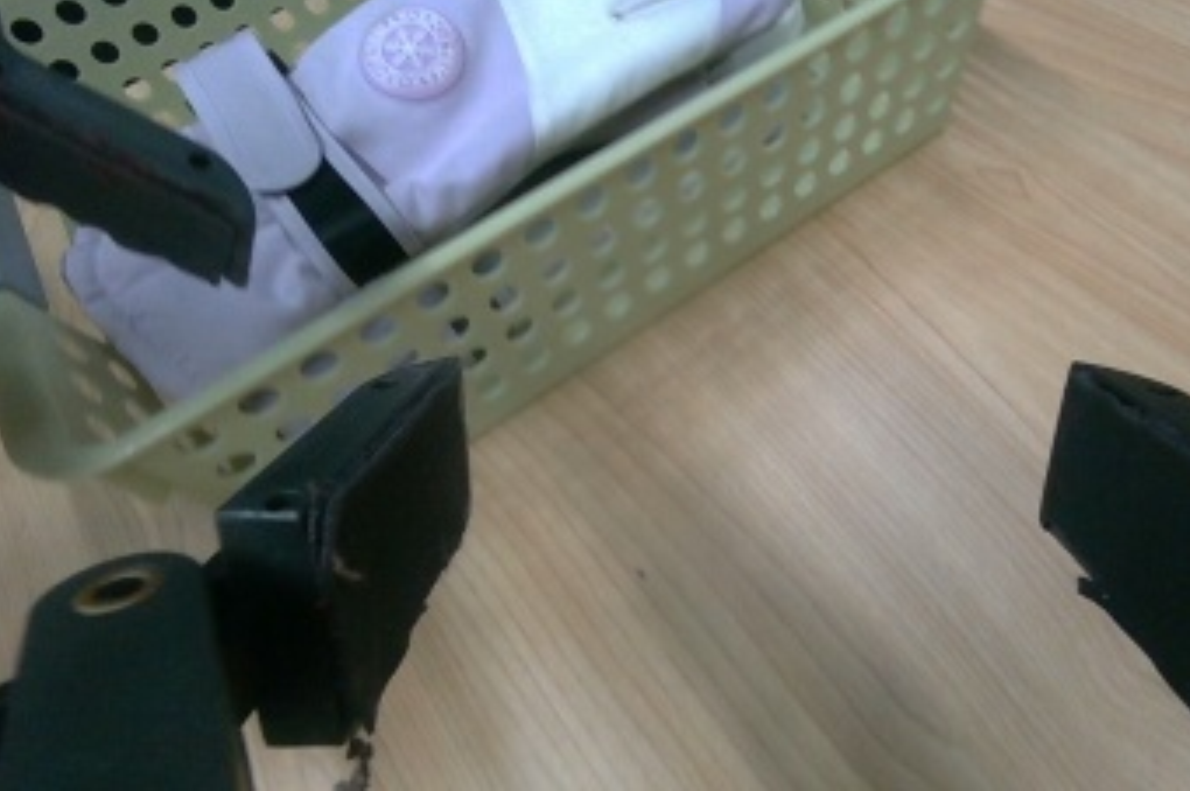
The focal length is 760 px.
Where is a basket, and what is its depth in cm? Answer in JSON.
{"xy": [519, 299], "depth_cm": 20.0}
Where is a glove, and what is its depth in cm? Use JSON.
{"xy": [477, 64], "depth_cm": 22.4}
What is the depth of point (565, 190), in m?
0.176
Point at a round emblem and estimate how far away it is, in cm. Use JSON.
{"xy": [411, 43], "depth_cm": 22.2}
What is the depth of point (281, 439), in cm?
18.1
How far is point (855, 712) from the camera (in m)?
0.189
